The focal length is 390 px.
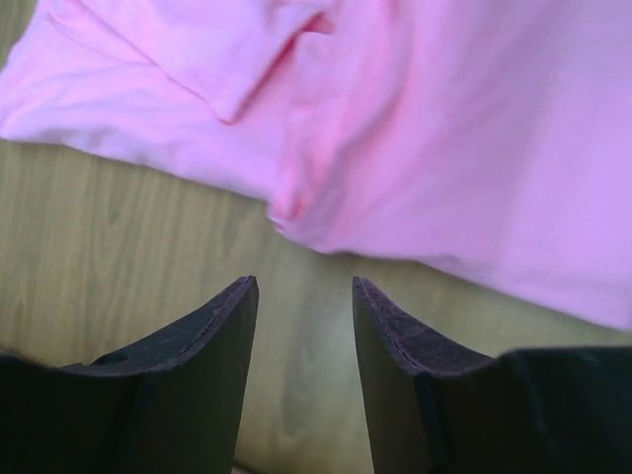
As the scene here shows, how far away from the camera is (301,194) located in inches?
8.30

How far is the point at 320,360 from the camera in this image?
0.822 feet

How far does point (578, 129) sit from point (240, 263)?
0.21m

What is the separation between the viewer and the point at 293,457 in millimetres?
262

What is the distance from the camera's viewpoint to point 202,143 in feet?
0.78

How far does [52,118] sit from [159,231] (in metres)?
0.11

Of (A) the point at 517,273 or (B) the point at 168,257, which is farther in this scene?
(B) the point at 168,257

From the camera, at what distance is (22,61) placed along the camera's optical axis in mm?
274

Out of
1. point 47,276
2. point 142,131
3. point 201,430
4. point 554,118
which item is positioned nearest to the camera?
point 201,430

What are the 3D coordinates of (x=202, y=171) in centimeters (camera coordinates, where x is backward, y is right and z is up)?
(-23.8, -7.2, 4.4)

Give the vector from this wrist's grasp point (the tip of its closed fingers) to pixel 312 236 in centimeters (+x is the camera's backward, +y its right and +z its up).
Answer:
(-6.7, 0.2, 2.0)

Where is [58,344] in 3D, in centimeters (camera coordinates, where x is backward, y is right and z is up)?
(-30.1, -20.5, -8.0)

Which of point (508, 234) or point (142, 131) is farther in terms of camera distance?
point (142, 131)

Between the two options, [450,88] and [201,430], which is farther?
[450,88]

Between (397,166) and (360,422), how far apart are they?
163 mm

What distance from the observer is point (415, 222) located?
0.719 feet

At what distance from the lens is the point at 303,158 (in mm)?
213

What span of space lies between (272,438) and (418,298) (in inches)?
5.53

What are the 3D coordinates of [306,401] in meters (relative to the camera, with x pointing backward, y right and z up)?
(-0.256, -0.008, -0.105)

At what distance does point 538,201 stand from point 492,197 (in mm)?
24

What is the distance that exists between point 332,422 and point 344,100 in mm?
202

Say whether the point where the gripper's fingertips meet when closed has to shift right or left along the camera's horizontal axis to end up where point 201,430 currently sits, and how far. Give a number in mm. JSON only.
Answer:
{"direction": "left", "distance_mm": 20}

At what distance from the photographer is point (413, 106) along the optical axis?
0.727ft

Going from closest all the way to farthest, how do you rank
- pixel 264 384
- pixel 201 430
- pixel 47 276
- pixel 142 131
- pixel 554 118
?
1. pixel 201 430
2. pixel 554 118
3. pixel 142 131
4. pixel 264 384
5. pixel 47 276

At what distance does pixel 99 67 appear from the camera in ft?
0.84

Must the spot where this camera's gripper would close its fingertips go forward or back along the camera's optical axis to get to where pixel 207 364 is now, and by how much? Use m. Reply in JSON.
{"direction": "back", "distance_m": 0.061}

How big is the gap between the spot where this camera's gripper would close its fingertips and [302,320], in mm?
107
